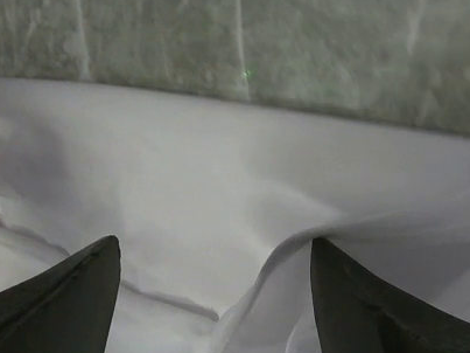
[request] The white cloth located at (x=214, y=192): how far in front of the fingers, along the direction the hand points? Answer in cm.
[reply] 5.0 centimeters.
